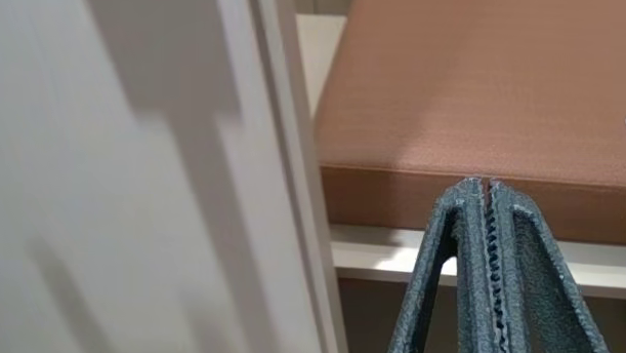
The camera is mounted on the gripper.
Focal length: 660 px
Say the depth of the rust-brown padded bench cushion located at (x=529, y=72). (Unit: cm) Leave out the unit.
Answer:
74.8
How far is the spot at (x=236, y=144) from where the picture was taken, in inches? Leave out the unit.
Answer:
18.8
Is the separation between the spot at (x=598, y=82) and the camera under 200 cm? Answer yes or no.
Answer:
Yes
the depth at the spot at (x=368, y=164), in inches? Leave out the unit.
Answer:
26.6
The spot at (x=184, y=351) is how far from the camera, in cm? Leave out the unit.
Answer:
66.6
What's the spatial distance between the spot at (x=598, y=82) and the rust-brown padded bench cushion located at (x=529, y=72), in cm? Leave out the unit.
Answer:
7.9
